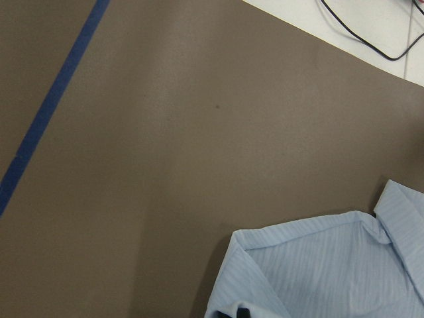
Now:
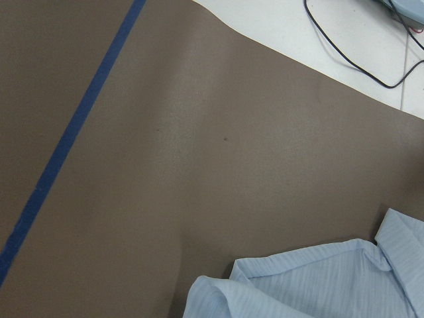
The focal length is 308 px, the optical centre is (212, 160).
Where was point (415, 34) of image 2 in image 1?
[420, 4]
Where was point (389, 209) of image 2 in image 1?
[389, 181]
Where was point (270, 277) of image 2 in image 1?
[264, 249]
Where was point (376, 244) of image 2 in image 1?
[375, 216]
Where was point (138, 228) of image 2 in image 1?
[124, 199]
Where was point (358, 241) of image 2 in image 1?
[356, 213]
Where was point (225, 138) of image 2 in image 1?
[217, 106]
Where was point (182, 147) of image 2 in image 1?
[171, 114]
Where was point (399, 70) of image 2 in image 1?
[402, 42]
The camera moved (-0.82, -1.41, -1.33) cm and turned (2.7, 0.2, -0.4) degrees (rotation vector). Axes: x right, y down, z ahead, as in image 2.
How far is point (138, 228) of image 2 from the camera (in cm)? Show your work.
In image 1: (124, 199)
Lens distortion: small
With the camera's turn undone = (124, 199) rotated by (-2.7, -0.2, 0.4) degrees = (122, 213)
Disparity in x = 122 - 138 = -16 px
Pixels from centre = 122 - 212 = -90 px
Depth = (focal length * move right - pixels from centre * move ahead) / disparity = (308 * (-0.82) - (-90) * (-1.33)) / (-16) = (-252.56 - 119.7) / (-16) = -372.26 / (-16) = 23.3 cm
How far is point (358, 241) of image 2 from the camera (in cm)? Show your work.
In image 1: (356, 213)
Lens distortion: small
With the camera's turn undone = (356, 213) rotated by (-2.7, -0.2, 0.4) degrees = (356, 229)
Disparity in y = 229 - 241 = -12 px
Pixels from centre = 229 - 160 = 69 px
Depth = (focal length * move down - pixels from centre * move ahead) / disparity = (308 * (-1.41) - 69 * (-1.33)) / (-12) = (-434.28 - (-91.77)) / (-12) = -342.51 / (-12) = 28.5 cm
